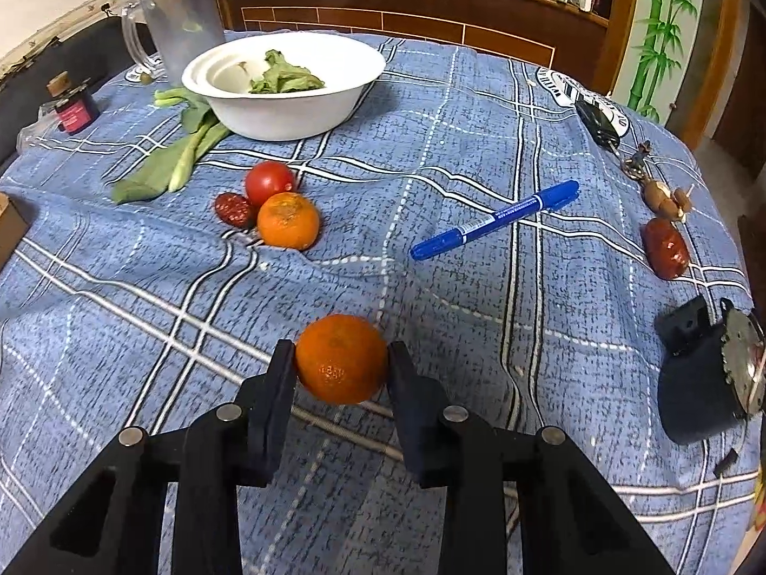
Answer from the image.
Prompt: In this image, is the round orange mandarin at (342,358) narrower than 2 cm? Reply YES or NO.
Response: NO

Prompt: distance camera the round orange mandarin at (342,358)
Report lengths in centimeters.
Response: 10.3 cm

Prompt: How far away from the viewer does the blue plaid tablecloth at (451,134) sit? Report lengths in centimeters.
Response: 22.3 cm

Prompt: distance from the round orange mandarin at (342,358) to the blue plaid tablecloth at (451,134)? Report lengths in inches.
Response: 7.6 in

